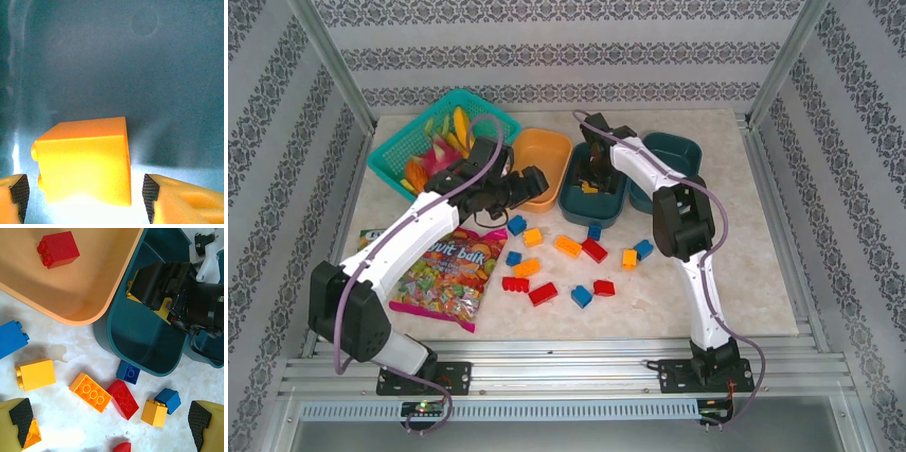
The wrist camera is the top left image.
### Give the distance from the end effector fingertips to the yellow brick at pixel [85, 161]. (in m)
My estimate: 0.023 metres.

